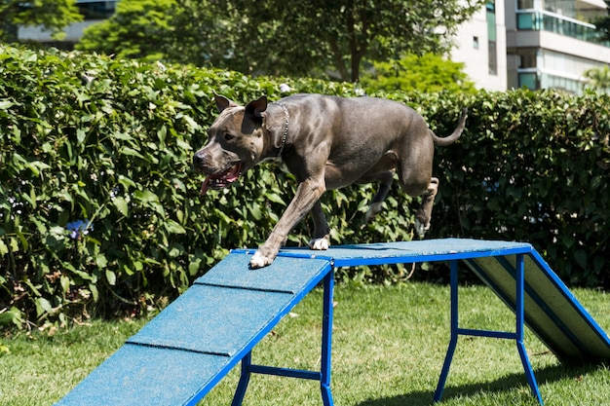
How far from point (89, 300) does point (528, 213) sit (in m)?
5.37

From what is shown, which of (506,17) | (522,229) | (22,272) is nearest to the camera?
(22,272)

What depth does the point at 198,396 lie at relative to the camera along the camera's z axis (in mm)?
3547

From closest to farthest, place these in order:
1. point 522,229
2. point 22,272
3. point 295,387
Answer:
point 295,387
point 22,272
point 522,229

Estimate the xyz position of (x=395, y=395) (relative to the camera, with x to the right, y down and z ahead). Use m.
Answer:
(0.63, 1.34, 5.82)

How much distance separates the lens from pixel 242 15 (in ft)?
76.8

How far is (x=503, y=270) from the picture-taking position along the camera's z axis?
18.8ft

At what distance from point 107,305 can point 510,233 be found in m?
5.02

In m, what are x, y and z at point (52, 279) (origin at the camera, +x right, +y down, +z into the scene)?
(-2.19, 0.67, 7.23)

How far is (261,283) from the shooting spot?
4238mm

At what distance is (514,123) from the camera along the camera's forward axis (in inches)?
391

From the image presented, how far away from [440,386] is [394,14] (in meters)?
15.5

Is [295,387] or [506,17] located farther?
[506,17]

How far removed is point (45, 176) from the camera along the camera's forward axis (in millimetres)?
6988

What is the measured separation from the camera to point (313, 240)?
5.01 m

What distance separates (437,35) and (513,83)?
122ft

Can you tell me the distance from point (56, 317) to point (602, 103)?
6412 millimetres

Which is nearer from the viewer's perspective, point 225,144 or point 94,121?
point 225,144

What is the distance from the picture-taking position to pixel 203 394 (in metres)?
3.58

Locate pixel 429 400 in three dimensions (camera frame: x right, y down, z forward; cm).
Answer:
(85, 135, 570)

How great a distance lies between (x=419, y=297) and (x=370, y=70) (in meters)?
35.0

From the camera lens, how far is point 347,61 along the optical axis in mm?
30219

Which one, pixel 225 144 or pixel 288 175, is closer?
pixel 225 144
